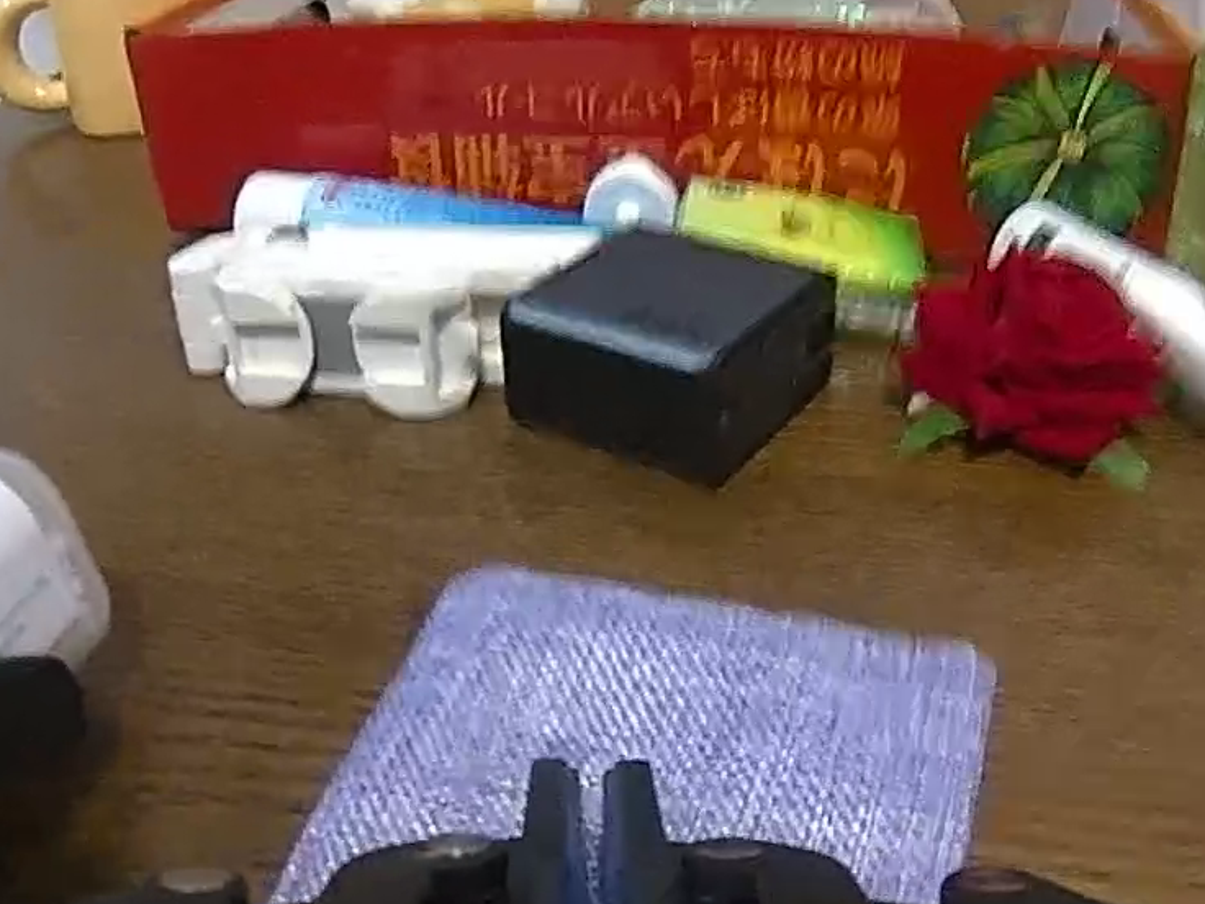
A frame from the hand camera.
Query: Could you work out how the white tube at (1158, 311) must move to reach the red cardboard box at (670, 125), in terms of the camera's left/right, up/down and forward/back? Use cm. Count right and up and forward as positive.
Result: (-11, +6, +7)
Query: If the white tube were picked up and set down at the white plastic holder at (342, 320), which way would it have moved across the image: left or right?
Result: left
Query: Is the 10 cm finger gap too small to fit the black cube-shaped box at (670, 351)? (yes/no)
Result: No.
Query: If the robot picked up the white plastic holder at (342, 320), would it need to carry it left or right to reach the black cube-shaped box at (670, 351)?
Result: right
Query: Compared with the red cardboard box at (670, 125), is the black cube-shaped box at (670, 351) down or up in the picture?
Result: down
